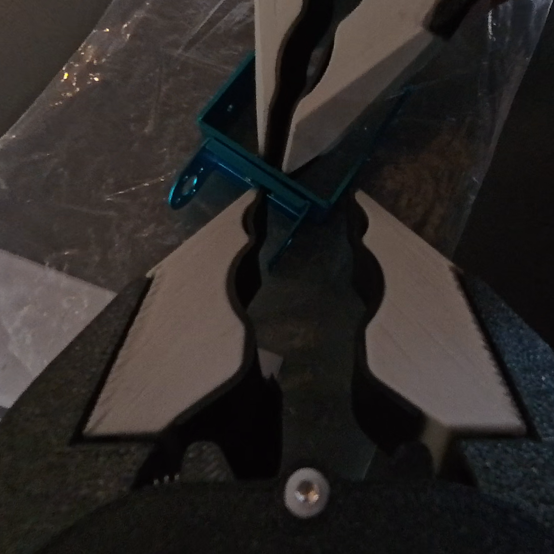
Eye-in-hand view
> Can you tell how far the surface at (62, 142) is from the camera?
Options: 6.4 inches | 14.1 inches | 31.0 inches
6.4 inches
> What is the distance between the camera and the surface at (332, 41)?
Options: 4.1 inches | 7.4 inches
4.1 inches
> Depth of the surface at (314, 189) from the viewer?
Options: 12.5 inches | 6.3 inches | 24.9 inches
6.3 inches
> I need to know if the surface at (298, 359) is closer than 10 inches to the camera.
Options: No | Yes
Yes
